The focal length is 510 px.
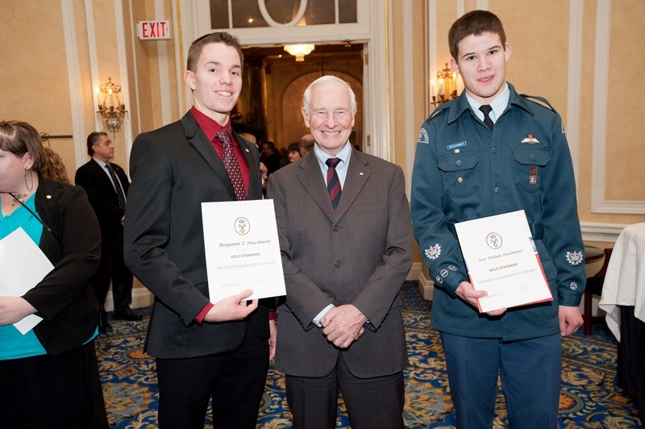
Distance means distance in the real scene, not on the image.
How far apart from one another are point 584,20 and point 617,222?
176 cm

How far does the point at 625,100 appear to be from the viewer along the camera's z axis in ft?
14.2

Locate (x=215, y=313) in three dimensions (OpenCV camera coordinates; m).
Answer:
(-0.32, 0.29, 1.51)

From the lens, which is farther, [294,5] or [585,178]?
[294,5]

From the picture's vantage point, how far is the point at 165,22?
543 cm

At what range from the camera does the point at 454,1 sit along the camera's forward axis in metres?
4.73

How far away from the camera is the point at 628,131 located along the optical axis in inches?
171

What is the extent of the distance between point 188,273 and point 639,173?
4173mm

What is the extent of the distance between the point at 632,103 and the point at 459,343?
3608 millimetres

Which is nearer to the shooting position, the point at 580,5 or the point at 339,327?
the point at 339,327

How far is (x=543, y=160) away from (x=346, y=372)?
0.97m

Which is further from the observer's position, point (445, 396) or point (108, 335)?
point (108, 335)

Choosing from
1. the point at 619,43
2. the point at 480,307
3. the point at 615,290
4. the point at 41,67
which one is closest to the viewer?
the point at 480,307

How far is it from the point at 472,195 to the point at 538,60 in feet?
11.2

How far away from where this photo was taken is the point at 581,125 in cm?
450

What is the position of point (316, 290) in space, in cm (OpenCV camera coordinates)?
(-2, 25, 168)

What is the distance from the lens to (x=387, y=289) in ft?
5.54

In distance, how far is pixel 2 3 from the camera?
5.15 meters

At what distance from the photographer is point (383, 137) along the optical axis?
5863 millimetres

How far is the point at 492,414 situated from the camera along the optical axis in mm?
1778

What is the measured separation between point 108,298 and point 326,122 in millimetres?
4485

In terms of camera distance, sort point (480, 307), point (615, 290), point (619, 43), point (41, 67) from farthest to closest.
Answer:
point (41, 67), point (619, 43), point (615, 290), point (480, 307)

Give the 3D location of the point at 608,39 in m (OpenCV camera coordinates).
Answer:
(2.41, -1.47, 4.32)
